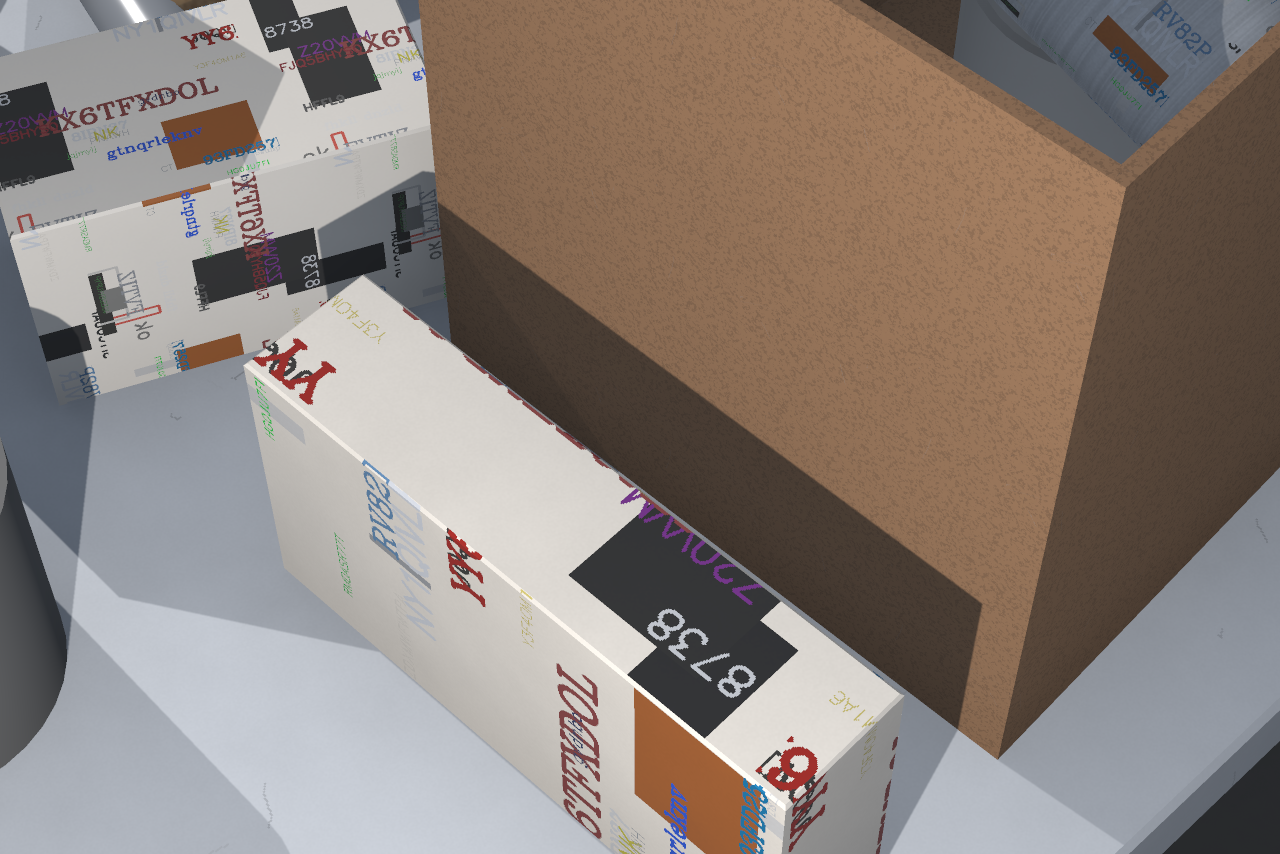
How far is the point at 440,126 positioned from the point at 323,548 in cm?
11.3

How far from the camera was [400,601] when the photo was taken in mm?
651

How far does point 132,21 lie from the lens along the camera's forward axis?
791 mm

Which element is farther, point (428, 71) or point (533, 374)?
point (533, 374)

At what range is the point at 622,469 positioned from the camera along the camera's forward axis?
719mm

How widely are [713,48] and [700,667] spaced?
13.6 centimetres

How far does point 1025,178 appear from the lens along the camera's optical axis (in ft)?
1.675

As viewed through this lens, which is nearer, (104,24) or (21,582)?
(21,582)

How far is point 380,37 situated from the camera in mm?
719

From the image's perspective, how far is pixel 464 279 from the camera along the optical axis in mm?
716

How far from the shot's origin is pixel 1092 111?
2.327 ft

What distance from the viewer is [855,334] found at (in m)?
0.590

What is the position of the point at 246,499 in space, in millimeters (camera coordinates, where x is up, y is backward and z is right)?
(-20, -716, -109)

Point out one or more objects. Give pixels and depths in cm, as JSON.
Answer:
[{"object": "box", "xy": [560, 600], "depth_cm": 58.9}]

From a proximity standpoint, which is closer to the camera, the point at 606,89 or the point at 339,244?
the point at 606,89

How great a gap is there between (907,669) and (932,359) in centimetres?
12.5

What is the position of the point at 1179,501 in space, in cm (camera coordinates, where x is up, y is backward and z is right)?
(-1.9, -65.8, 13.7)

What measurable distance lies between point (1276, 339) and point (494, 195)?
0.201 metres
